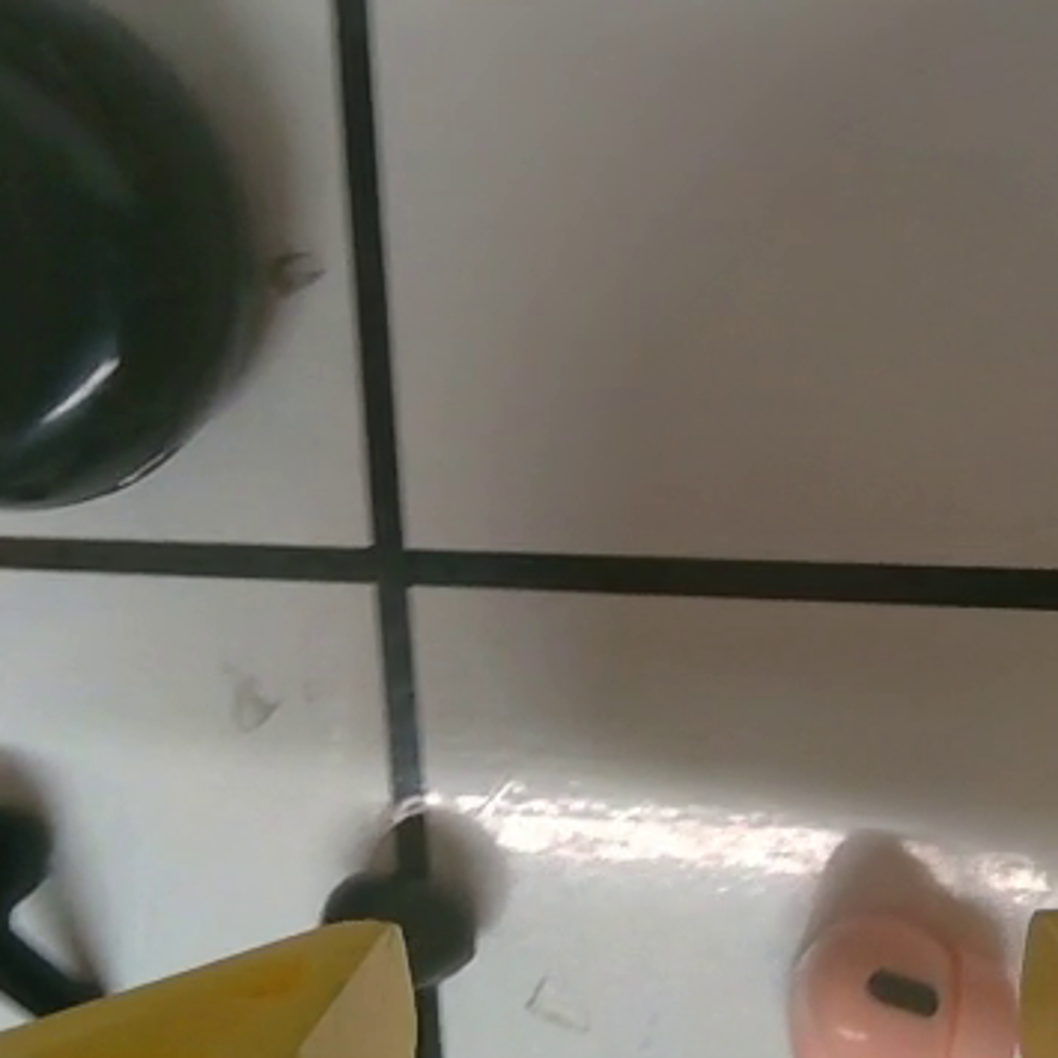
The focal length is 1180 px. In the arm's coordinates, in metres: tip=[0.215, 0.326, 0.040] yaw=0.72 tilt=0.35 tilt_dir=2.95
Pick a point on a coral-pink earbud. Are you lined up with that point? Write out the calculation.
Coral-pink earbud: pixel (898, 1005)
Going straight down, the gripper lands at: (772, 824)
Offset right in the picture: about 0.013 m
Offset up in the picture: about -0.013 m
Picture right, in the arm's axes = (cos(yaw), sin(yaw)) = (cos(0.72), sin(0.72)) = (0.752, 0.659)
Picture up, in the arm's axes = (-sin(yaw), cos(yaw)) = (-0.659, 0.752)
Move = offset right * picture right + offset up * picture up = 0.013 * (0.752, 0.659) + (-0.013) * (-0.659, 0.752) = (0.018, -0.001) m
Target = tip + move = (0.215, 0.326) + (0.018, -0.001) = (0.233, 0.325) m
Length of the move = sqrt(0.018^2 + (-0.001)^2) = 0.018 m
Lined up (within 0.02 m)? 0.018 < 0.02, so yes
